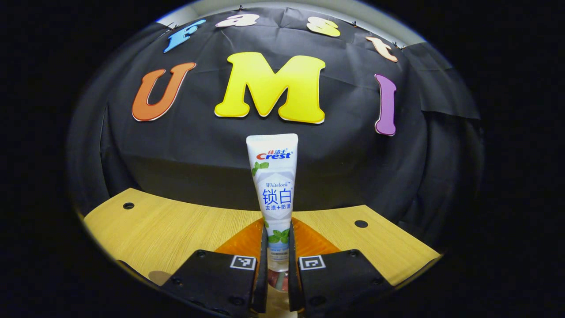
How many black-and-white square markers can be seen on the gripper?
Two
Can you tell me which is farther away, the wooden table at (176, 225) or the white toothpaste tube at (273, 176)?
the wooden table
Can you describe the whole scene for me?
Seen through a round fisheye view, a black gripper with orange parts holds a white tube of Crest toothpaste with Chinese writing and green leaves on it. Behind it is a light wooden table and a black cloth backdrop decorated with colorful letters spelling "Fast UMI". The corners of the image are black.
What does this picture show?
A robot gripper holds a white Crest toothpaste tube upright over a wooden table, in front of a black cloth with colorful letters on it.
